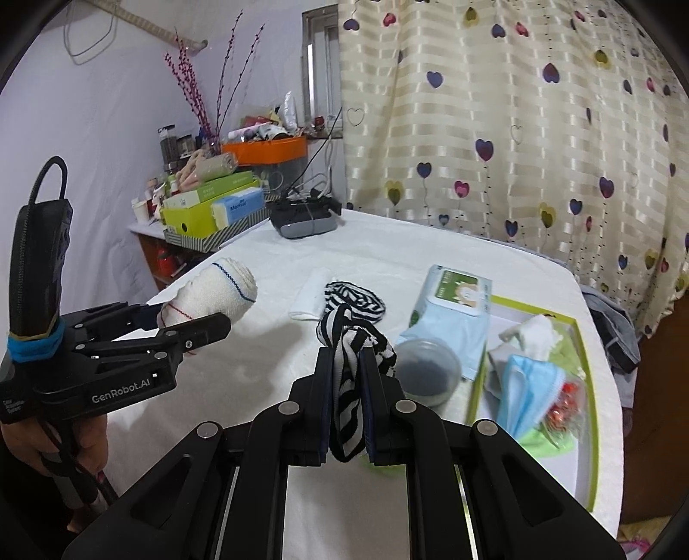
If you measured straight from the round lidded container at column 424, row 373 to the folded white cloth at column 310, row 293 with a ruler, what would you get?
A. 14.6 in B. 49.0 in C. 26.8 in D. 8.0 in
D
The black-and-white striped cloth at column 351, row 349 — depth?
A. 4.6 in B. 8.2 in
A
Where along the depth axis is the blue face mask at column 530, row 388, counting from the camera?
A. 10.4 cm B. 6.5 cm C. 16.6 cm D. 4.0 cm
C
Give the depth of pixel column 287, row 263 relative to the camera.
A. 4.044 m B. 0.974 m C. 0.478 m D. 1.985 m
C
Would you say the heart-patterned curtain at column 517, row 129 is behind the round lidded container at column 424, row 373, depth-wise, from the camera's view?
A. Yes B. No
A
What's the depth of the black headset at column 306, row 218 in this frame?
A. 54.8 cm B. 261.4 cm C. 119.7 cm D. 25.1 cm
A
